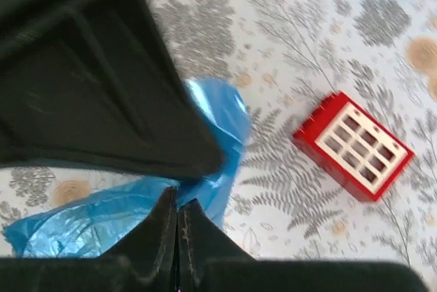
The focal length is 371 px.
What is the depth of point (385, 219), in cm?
38.1
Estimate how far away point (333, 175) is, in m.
0.381
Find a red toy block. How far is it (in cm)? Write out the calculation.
Position in the image: (352, 145)
Endpoints: (329, 174), (375, 120)
Apparent size = √((375 − 329)² + (174 − 120)²) = 71 px
True size ≈ 6.8 cm
Depth = focal length × true size ÷ apparent size = 371 × 6.8 ÷ 71 = 35.5 cm
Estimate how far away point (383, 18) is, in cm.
41.0
